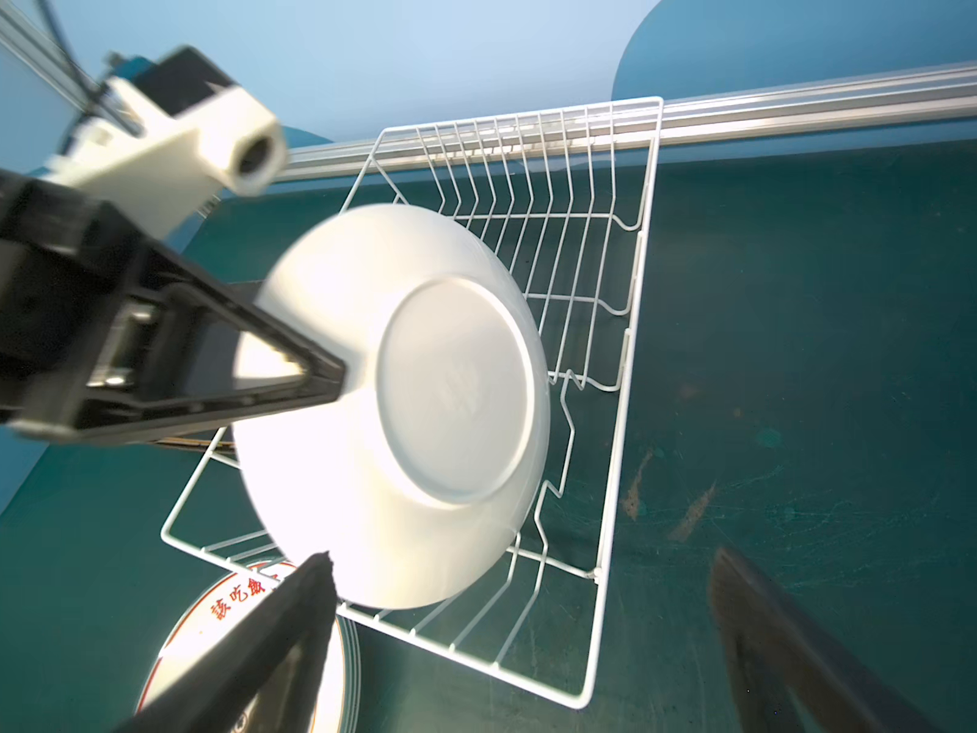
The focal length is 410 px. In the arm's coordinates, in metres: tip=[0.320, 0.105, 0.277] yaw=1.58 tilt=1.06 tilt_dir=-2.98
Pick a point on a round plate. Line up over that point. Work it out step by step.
Round plate: at (231, 599)
Where the gripper would land: (606, 615)
Gap right in the image ~ -0.336 m
Gap up in the image ~ 0.009 m
Image right, in the arm's axes = (cos(yaw), sin(yaw)) = (cos(1.58), sin(1.58)) = (-0.009, 1.000)
Image up, in the arm's axes = (-sin(yaw), cos(yaw)) = (-1.000, -0.009)
Move = gap right * image right + gap up * image up = -0.336 * (-0.009, 1.000) + 0.009 * (-1.000, -0.009) = (-0.006, -0.336) m
New position = tip + move = (0.320, 0.105) + (-0.006, -0.336) = (0.314, -0.231) m
Distance to move = sqrt((-0.006)**2 + (-0.336)**2) = 0.336 m
Lined up already (within 0.02 m)? 0.336 >= 0.02, so no
